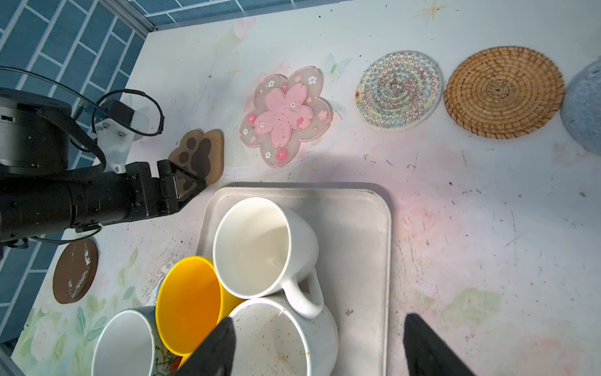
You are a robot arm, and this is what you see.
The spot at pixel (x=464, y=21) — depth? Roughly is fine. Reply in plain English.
The estimated depth of the spot at pixel (x=464, y=21) from the camera is 30 centimeters.
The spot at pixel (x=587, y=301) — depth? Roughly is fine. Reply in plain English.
The estimated depth of the spot at pixel (x=587, y=301) from the camera is 19 centimeters.
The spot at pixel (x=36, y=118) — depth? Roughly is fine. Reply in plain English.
The estimated depth of the spot at pixel (x=36, y=118) from the camera is 21 centimeters.
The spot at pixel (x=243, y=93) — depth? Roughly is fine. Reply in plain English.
The estimated depth of the spot at pixel (x=243, y=93) from the camera is 43 centimeters.
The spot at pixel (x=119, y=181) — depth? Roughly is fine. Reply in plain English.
The estimated depth of the spot at pixel (x=119, y=181) from the camera is 30 centimeters.
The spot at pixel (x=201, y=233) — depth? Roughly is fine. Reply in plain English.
The estimated depth of the spot at pixel (x=201, y=233) from the camera is 38 centimeters.
